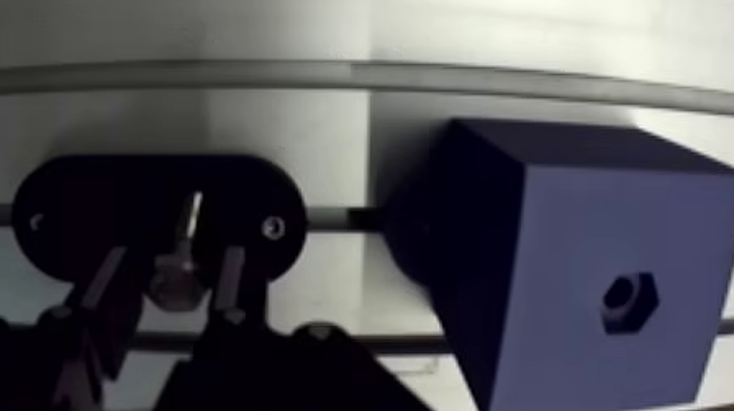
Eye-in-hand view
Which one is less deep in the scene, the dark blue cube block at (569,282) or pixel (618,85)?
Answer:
dark blue cube block at (569,282)
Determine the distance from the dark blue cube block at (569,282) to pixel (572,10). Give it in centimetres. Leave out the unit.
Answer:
10.3
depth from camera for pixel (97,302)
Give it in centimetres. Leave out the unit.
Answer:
13.7
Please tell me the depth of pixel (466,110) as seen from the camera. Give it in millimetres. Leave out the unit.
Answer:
213
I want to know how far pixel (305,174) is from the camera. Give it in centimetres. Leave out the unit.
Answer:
21.2
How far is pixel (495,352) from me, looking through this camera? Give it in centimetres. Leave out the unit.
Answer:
16.4
